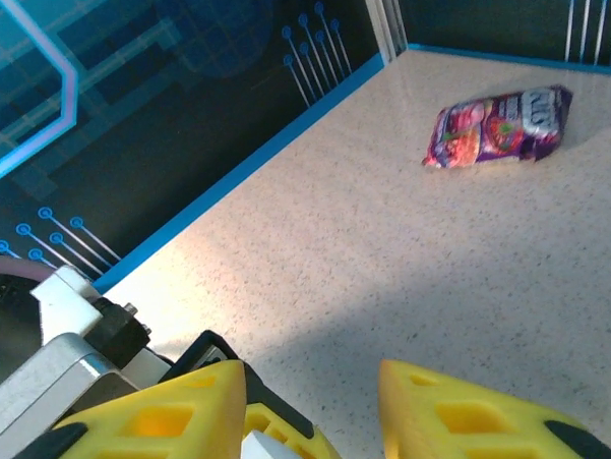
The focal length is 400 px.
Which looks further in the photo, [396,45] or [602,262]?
[396,45]

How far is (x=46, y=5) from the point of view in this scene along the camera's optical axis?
0.477 meters

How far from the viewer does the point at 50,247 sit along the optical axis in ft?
1.947

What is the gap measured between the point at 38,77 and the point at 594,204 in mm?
650

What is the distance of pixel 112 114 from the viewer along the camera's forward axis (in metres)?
0.566

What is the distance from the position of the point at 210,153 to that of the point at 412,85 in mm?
350

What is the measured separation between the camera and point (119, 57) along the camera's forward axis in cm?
54.1

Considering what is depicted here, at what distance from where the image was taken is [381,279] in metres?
0.419

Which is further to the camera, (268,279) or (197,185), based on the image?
(197,185)

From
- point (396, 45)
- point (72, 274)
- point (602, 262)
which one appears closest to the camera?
point (72, 274)

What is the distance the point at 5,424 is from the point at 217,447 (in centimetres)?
8.4

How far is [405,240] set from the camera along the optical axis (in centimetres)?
44.0

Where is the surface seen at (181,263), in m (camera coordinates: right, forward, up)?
(-0.179, 0.574, -0.049)

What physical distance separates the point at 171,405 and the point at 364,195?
461mm

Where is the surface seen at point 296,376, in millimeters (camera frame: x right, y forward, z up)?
(-9, 384, -142)

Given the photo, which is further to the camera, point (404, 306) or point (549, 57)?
point (549, 57)

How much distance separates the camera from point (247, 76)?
65.5cm

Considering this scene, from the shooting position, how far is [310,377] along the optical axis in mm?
377

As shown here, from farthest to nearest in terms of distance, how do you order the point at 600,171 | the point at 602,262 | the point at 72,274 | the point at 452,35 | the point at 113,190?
the point at 452,35 → the point at 113,190 → the point at 600,171 → the point at 602,262 → the point at 72,274

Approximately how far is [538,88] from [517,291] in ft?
0.897

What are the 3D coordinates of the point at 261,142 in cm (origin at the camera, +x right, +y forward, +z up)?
(-7.9, 72.3, 15.6)

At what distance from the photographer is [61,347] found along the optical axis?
124 millimetres

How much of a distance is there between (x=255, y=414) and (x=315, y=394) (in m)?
0.220
